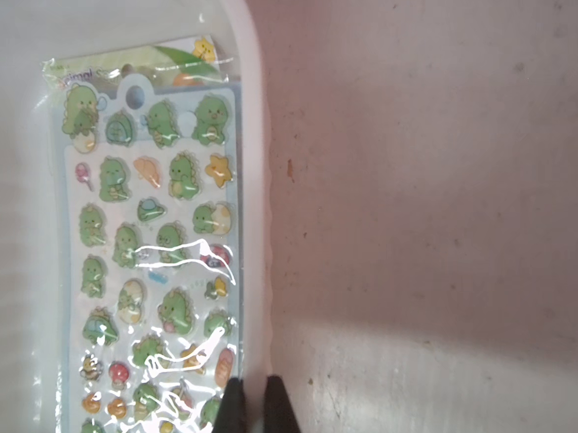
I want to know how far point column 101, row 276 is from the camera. Roughly 6.3 inches.
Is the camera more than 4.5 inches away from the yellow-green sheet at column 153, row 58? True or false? True.
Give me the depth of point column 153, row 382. Roughly 6.2 inches.
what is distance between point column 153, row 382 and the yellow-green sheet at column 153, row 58 Roughly 5.7 inches.
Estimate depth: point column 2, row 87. Roughly 6.0 inches.
